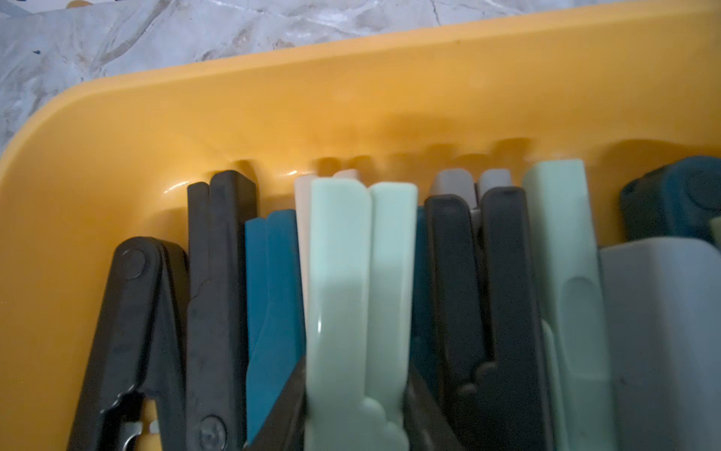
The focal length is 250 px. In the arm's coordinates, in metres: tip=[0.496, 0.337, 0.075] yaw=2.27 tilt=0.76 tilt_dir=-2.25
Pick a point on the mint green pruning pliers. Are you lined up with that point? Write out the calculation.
Mint green pruning pliers: at (350, 274)
Where the gripper would land if lowered straight down: (356, 368)
Error right in the image ~ 0.005 m (as if seen from straight overhead; perspective puts the point's pixel left of the landing spot)
Error up in the image ~ 0.029 m
Image right, in the arm's axes = (cos(yaw), sin(yaw)) = (cos(2.27), sin(2.27)) = (-0.644, 0.765)
Image up, in the arm's axes = (-sin(yaw), cos(yaw)) = (-0.765, -0.644)
Move = error right * image right + error up * image up = 0.005 * (-0.644, 0.765) + 0.029 * (-0.765, -0.644) = (-0.025, -0.015) m
Target = tip + move = (0.496, 0.337) + (-0.025, -0.015) = (0.471, 0.322) m
Distance to move = sqrt((-0.025)**2 + (-0.015)**2) = 0.029 m
Lined up (within 0.02 m)? 0.029 >= 0.02, so no
